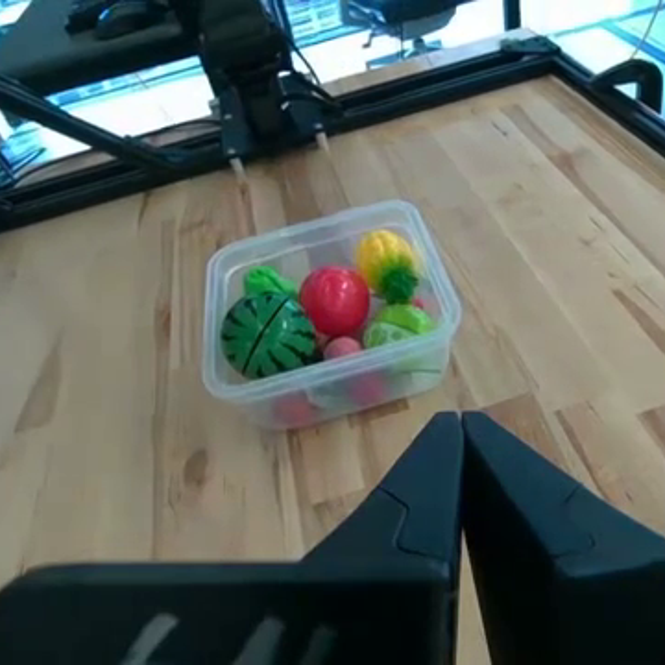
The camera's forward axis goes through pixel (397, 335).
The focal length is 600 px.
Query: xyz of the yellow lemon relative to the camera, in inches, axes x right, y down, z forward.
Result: (-0.7, -2.5, 17.8)
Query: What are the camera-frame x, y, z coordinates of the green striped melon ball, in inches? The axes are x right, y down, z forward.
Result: (-3.6, 0.0, 15.1)
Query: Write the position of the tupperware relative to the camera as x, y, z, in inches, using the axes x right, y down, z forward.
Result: (-1.2, 1.8, 16.1)
